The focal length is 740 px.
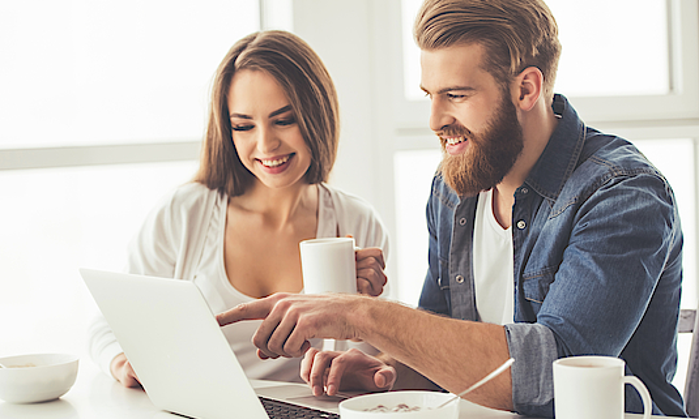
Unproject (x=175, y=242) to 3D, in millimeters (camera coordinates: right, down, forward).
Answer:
(-427, 80, 1804)

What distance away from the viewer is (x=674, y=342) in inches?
55.5

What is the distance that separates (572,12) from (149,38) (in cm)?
166

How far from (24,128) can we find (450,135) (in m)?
1.44

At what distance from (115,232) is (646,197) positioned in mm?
1743

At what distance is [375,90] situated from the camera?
8.46 feet

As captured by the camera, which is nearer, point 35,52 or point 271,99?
point 271,99

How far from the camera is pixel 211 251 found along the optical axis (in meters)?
1.80

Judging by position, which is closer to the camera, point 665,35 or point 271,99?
point 271,99

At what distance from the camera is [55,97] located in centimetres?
232

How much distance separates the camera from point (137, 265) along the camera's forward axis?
1.79 metres

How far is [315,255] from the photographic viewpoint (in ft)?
4.09

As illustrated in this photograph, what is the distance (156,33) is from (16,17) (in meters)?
0.44

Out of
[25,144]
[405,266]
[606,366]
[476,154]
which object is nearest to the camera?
[606,366]

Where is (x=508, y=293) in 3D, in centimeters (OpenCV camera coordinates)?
(33, 17, 154)

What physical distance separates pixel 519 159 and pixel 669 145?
1.89m

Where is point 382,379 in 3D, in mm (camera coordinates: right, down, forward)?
(58, 301, 1304)

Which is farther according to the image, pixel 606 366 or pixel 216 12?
pixel 216 12

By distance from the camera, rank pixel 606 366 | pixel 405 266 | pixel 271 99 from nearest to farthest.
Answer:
pixel 606 366 < pixel 271 99 < pixel 405 266

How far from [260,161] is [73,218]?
0.87 metres

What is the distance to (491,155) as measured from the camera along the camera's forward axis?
1.45 m

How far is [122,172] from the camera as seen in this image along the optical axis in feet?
7.98

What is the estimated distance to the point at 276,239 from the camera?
1873mm
